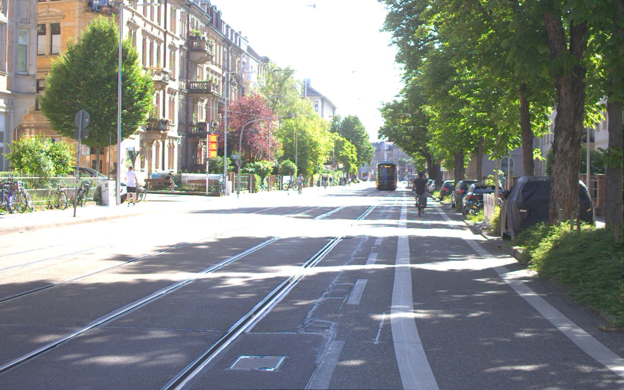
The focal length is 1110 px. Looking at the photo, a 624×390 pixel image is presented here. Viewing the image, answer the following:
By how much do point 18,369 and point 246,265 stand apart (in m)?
9.31

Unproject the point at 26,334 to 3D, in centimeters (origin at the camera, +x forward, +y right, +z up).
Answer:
(992, -252, -127)

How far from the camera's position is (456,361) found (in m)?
8.93

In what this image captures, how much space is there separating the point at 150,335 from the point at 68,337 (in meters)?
0.73

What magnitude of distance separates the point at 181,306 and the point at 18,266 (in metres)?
5.35

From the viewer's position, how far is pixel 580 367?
884cm

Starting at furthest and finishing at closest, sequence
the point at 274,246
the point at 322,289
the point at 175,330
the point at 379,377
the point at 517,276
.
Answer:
the point at 274,246, the point at 517,276, the point at 322,289, the point at 175,330, the point at 379,377

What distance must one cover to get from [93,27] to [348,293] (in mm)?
60828

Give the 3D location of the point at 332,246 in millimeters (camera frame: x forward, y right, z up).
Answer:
(22247, 452, -1106)

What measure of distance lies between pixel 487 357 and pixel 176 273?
765 cm

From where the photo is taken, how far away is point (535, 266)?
18966 mm

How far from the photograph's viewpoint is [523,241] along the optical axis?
2443 cm

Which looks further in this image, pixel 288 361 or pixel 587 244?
pixel 587 244

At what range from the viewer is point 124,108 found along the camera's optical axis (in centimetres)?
5736

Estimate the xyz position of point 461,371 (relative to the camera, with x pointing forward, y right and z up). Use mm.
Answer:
(8619, 1170, -1388)

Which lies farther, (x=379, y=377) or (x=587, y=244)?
(x=587, y=244)

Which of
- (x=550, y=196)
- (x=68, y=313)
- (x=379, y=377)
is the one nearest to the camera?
(x=379, y=377)

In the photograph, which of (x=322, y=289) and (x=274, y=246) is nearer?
(x=322, y=289)

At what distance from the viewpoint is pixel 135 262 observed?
17583 millimetres

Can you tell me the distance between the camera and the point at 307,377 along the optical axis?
8162 millimetres

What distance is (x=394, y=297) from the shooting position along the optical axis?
43.9 feet

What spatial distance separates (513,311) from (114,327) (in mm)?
4531

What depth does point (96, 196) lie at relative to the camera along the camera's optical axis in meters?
43.9
